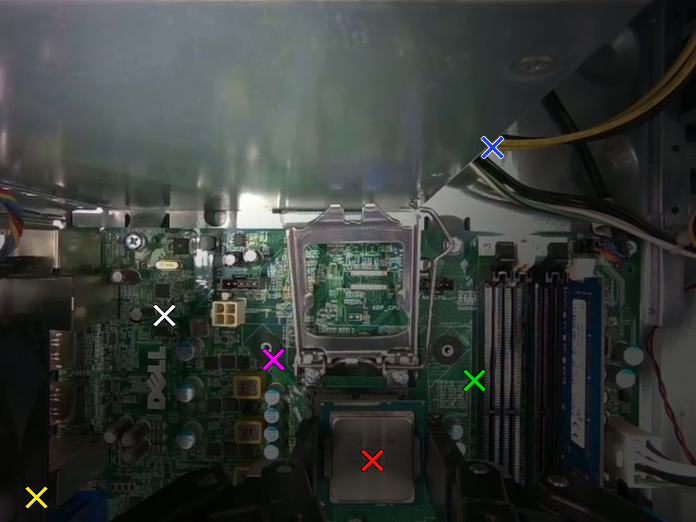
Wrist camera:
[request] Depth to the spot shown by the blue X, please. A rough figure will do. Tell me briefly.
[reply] Roughly 15 centimeters from the viewpoint.
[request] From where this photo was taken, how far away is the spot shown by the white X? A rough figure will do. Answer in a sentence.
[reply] That's 18 centimeters.
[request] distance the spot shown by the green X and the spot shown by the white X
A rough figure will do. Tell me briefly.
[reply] Close to 13 centimeters.
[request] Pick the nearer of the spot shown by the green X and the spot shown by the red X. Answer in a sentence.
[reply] That's the spot shown by the red X.
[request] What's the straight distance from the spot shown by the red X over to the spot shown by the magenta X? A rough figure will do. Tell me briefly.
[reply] Roughly 6 centimeters.
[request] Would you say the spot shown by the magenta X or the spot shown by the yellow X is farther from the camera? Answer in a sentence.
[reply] The more distant is the spot shown by the magenta X.
